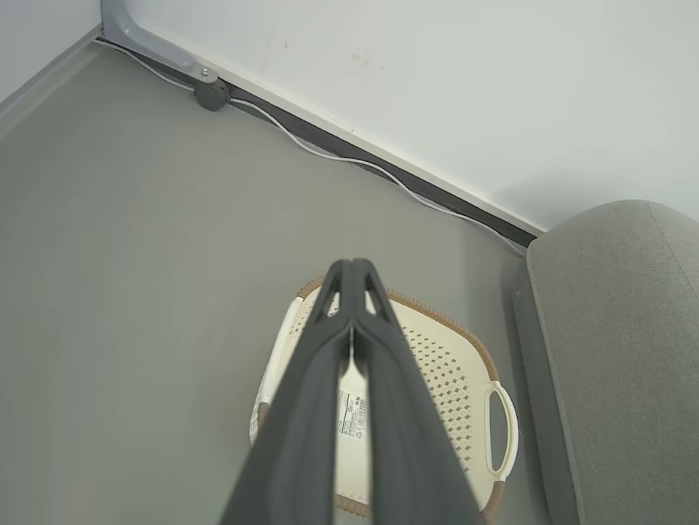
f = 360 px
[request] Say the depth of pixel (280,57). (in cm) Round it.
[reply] Approximately 59 centimetres.
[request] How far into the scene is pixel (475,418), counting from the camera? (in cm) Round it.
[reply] Approximately 44 centimetres.
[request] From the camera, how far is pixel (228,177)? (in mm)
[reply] Approximately 564 millimetres.
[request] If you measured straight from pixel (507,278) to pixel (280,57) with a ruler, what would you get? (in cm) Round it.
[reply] Approximately 63 centimetres.
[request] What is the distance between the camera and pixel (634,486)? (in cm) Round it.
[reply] Approximately 40 centimetres.
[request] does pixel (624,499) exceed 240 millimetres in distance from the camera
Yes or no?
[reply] Yes.
